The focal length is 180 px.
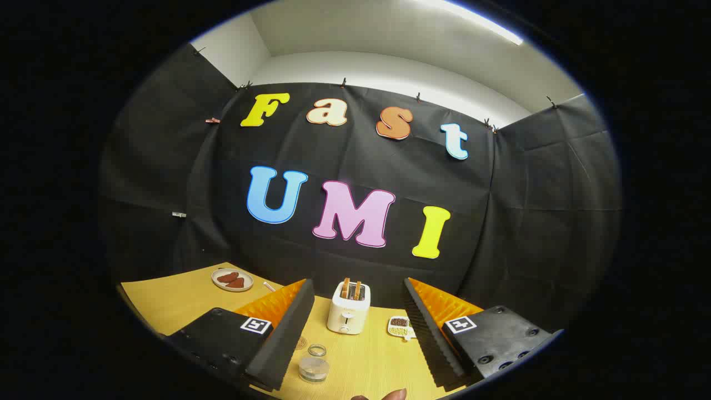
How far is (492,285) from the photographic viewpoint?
2.211ft

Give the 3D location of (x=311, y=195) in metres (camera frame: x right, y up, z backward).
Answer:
(-0.229, 0.063, -0.815)

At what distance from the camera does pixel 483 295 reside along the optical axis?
2.241 ft

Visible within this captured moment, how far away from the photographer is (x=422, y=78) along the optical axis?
0.955m

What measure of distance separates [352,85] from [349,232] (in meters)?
1.038

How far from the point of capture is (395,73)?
0.954 meters

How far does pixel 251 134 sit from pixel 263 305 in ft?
3.662

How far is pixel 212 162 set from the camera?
2.753 feet

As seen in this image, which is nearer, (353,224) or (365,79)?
(353,224)

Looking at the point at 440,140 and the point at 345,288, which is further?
the point at 440,140

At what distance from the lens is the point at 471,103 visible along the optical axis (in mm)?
943

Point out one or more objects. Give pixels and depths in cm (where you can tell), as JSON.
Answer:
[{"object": "plate", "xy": [218, 279], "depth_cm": 55.7}, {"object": "toaster", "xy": [348, 306], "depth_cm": 45.0}, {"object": "small dish", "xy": [400, 327], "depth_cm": 53.0}, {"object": "glass cup", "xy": [314, 364]}]

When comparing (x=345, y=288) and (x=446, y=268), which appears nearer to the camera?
(x=345, y=288)

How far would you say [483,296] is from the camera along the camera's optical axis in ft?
2.231

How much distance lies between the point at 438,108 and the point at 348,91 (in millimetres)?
567

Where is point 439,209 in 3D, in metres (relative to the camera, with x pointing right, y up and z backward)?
(0.380, -0.014, -0.826)

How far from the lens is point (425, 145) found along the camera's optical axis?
0.863 meters

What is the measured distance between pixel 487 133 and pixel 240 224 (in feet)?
5.333
